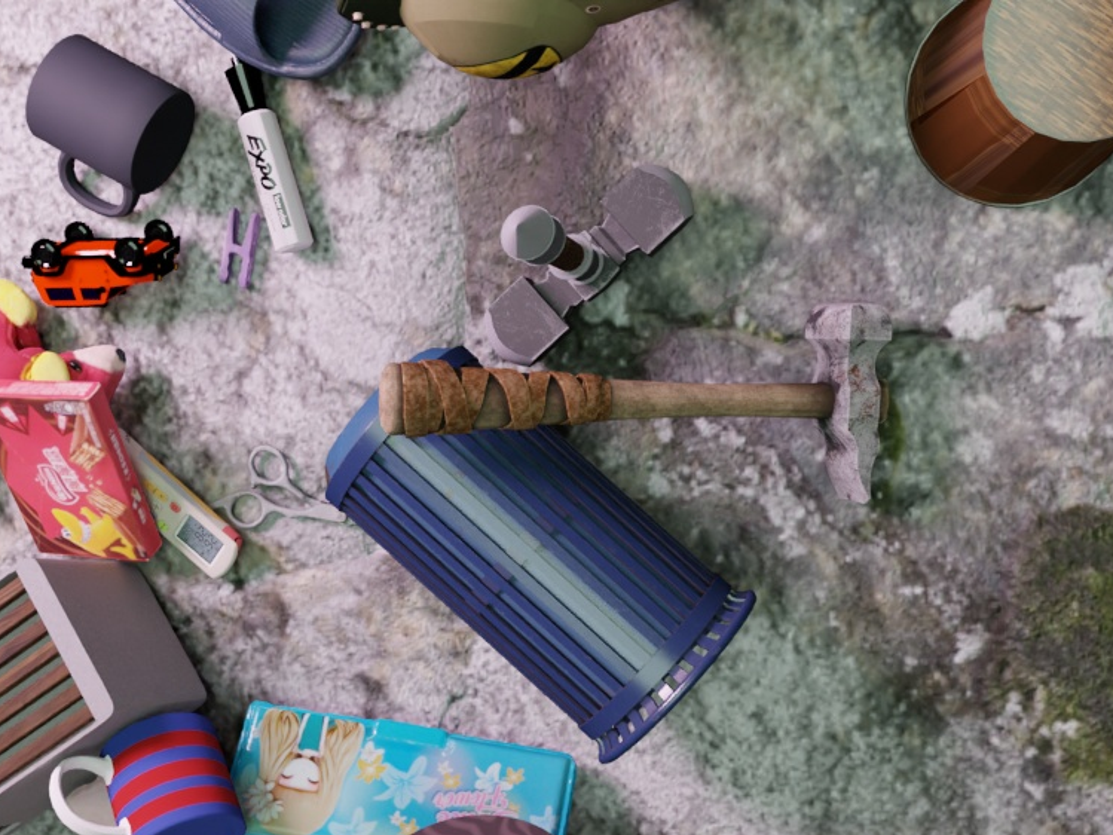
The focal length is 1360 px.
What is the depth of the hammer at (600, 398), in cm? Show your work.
Edges: (383, 369), (878, 440)
True span parallel to the image plane ≈ 29.1 cm
Span in pixels = sqrt((878 - 383)^2 + (440 - 369)^2) = 500 px
Depth = focal length * true span / span in pixels = 1360 * 29.1 / 500 = 79.2 cm
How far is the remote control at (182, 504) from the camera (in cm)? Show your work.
Edges: (122, 437), (240, 543)
True span parallel to the image plane ≈ 10.8 cm
Span in pixels = sqrt((240 - 122)^2 + (543 - 437)^2) = 159 px
Depth = focal length * true span / span in pixels = 1360 * 10.8 / 159 = 92.4 cm
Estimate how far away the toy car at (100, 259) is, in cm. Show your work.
Edges: (36, 289), (170, 226)
True span parallel to the image plane ≈ 9.7 cm
Span in pixels = sqrt((170 - 36)^2 + (289 - 226)^2) = 148 px
Depth = focal length * true span / span in pixels = 1360 * 9.7 / 148 = 89.1 cm
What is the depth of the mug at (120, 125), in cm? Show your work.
Edges: (29, 85), (177, 166)
True span parallel to the image plane ≈ 10.9 cm
Span in pixels = sqrt((177 - 29)^2 + (166 - 85)^2) = 169 px
Depth = focal length * true span / span in pixels = 1360 * 10.9 / 169 = 87.7 cm
